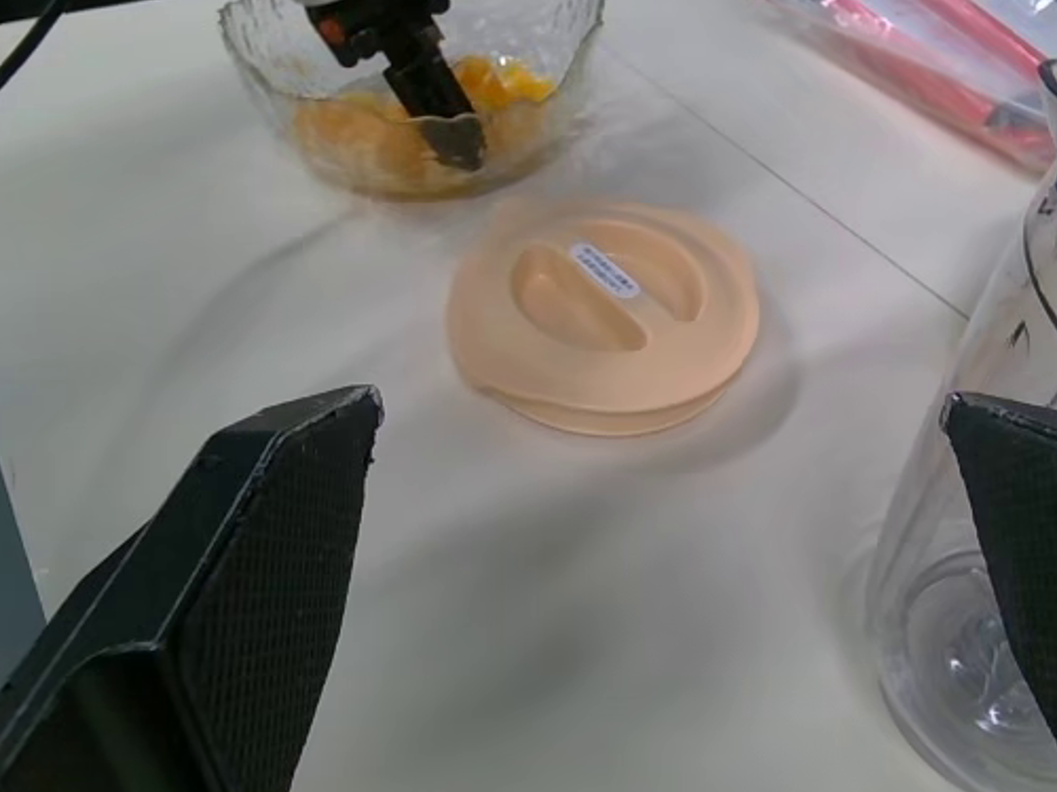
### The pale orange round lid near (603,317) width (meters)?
Something like 0.128 m.

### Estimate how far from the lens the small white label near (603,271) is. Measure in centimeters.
That's 34.9 cm.

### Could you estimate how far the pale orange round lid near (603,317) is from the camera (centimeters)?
Maybe 33.7 cm.

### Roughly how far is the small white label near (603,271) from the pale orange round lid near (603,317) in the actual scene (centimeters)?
I'd say 2.3 cm.

